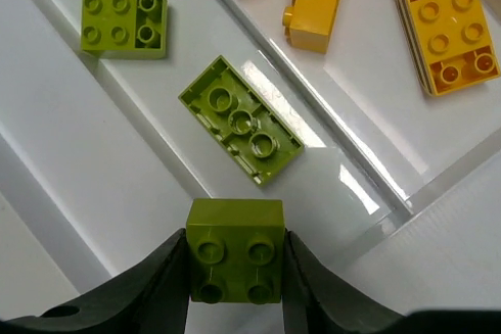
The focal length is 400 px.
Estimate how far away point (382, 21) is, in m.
0.212
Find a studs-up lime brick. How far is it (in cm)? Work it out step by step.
Position in the image: (235, 235)
Endpoints: (235, 199), (235, 301)
Size in the image = 301 - 199 = 102 px
Real size ~ 3.7 cm
Distance = focal length * real size / size in the image = 400 * 3.7 / 102 = 14.5 cm
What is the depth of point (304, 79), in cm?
22.0
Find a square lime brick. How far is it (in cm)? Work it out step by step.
Position in the image: (124, 22)
Endpoints: (82, 25), (166, 25)
Size in the image = 166 - 82 = 84 px
Real size ~ 4.7 cm
Distance = focal length * real size / size in the image = 400 * 4.7 / 84 = 22.4 cm
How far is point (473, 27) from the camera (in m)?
0.188
